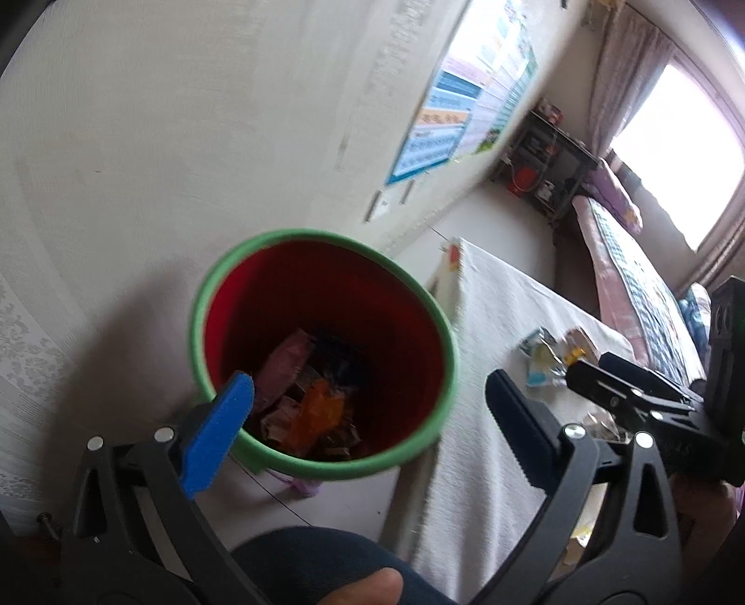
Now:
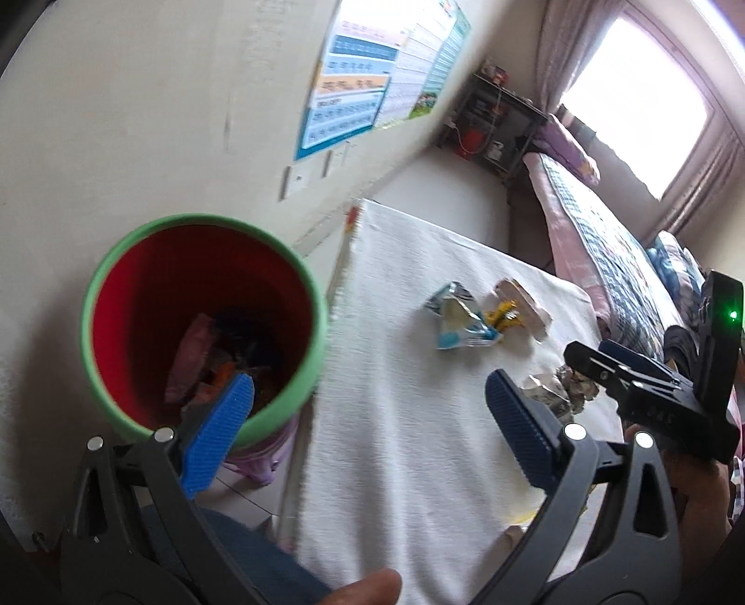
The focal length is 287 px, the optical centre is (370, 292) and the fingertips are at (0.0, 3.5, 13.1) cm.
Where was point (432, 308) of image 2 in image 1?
[524, 350]
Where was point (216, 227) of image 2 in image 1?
[342, 249]
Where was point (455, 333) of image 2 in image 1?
[542, 373]
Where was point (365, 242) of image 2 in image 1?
[469, 282]
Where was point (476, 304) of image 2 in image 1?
[557, 348]
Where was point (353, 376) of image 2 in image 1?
[469, 405]
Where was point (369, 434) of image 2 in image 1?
[480, 457]
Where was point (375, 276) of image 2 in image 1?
[479, 315]
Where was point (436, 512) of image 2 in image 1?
[518, 524]
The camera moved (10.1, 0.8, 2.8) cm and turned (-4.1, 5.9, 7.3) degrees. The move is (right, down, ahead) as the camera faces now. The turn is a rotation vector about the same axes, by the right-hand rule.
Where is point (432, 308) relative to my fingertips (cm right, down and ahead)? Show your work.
In image 1: (524, 350)
Lens distortion: too large to triangulate
Depth by eye ≈ 32.9 cm
Right of the camera = (x - centre x) × depth / focal length = (432 - 370) × 32.9 / 287 = 7.1 cm
Down from the camera = (y - centre y) × depth / focal length = (308 - 292) × 32.9 / 287 = 1.8 cm
From the fingertips = (right, down, depth) - fingertips = (7.1, 1.8, 32.9) - (0.0, 3.5, 13.1) = (7.1, -1.7, 19.8) cm
Between the fingers? no
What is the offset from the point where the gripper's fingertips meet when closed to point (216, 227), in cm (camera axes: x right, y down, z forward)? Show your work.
In image 1: (342, 249)
Lens distortion: too large to triangulate
Depth by eye ≈ 28.1 cm
Right of the camera ≈ -17.2 cm
Down from the camera ≈ -7.2 cm
From the fingertips = (right, down, depth) - fingertips = (-17.2, -7.2, 28.1) - (0.0, 3.5, 13.1) = (-17.2, -10.7, 15.0) cm
Between the fingers? no
